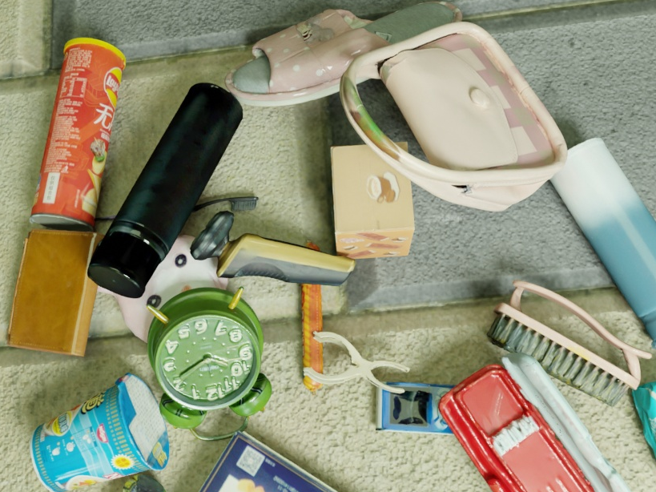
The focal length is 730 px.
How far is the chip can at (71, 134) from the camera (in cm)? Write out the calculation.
Opposite edges: (98, 40), (60, 230)
Real size parallel to the image plane: about 21.8 cm
Apparent size = sqrt((98 - 60)^2 + (230 - 40)^2) = 194 px
Depth = focal length * real size / apparent size = 730 * 21.8 / 194 = 82.0 cm
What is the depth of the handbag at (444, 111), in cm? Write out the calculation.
Opposite edges: (384, 46), (505, 210)
Real size parallel to the image plane: about 19.7 cm
Apparent size = sqrt((505 - 384)^2 + (210 - 46)^2) = 204 px
Depth = focal length * real size / apparent size = 730 * 19.7 / 204 = 70.5 cm
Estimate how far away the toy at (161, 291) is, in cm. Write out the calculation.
Opposite edges: (123, 319), (214, 259)
Real size parallel to the image plane: about 11.6 cm
Apparent size = sqrt((214 - 123)^2 + (319 - 259)^2) = 109 px
Depth = focal length * real size / apparent size = 730 * 11.6 / 109 = 77.7 cm
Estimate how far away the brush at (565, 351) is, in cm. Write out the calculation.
Opposite edges: (499, 304), (640, 382)
Real size parallel to the image plane: about 15.5 cm
Apparent size = sqrt((640 - 499)^2 + (382 - 304)^2) = 161 px
Depth = focal length * real size / apparent size = 730 * 15.5 / 161 = 70.3 cm
